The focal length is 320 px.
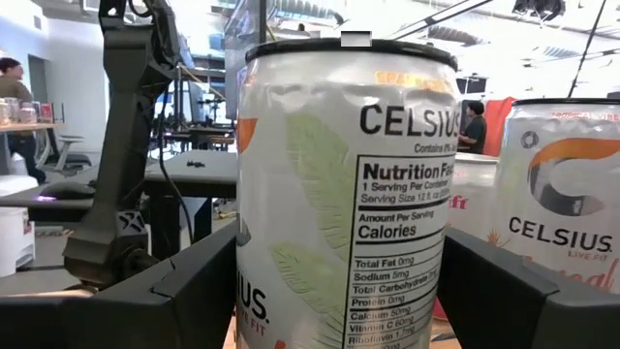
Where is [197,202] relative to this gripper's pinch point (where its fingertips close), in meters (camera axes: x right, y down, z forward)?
(-0.370, 0.067, 0.922)

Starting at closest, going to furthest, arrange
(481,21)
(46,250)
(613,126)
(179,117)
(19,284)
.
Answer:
(613,126) → (19,284) → (46,250) → (179,117) → (481,21)

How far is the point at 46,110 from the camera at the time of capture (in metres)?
2.573

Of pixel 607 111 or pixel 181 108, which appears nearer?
pixel 607 111

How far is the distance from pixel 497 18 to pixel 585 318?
5.230 meters

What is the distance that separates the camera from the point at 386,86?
0.197ft

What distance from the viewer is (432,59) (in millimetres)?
65

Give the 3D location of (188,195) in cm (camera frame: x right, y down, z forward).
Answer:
(-30.6, 5.0, 81.2)

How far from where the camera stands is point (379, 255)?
0.068 metres

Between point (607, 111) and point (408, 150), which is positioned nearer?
point (408, 150)

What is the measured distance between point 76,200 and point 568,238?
3.192ft

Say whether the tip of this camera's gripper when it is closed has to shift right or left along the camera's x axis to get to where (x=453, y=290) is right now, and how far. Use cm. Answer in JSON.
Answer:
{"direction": "right", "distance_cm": 3.1}

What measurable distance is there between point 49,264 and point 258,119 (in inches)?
113.72

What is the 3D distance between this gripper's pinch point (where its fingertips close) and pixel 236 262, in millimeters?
38

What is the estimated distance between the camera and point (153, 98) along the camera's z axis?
1.319 ft

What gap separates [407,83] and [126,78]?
0.406 m

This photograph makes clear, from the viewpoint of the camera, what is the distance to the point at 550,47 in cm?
429.4

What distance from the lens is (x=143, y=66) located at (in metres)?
0.370

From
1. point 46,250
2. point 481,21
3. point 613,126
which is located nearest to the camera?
point 613,126

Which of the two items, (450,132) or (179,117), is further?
(179,117)

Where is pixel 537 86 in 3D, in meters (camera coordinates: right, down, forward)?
(3.389, -1.312, 4.548)

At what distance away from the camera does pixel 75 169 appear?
3.494 meters

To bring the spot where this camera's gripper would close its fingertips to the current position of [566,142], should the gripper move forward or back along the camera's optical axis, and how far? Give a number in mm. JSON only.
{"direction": "forward", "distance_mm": 19}

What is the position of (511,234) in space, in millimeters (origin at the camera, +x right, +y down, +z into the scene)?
(98, 27, 147)

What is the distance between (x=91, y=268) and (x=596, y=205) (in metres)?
0.442

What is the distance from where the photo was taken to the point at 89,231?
0.362 metres

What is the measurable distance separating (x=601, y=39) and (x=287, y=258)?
5.953 metres
